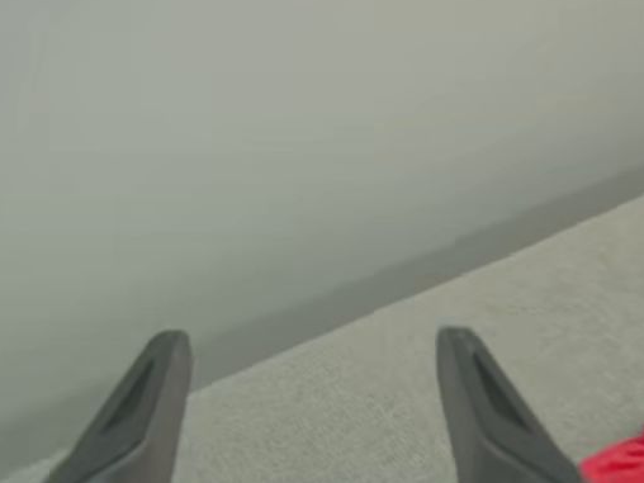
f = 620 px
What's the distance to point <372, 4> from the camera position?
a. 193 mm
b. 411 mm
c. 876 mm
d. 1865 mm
b. 411 mm
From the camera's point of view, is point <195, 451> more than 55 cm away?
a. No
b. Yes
a. No
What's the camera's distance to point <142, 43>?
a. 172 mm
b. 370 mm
b. 370 mm
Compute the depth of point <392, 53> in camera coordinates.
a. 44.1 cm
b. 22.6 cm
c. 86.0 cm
a. 44.1 cm
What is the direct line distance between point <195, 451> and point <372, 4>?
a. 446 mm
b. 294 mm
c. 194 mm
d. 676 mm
b. 294 mm
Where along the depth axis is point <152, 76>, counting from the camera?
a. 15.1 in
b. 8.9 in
a. 15.1 in
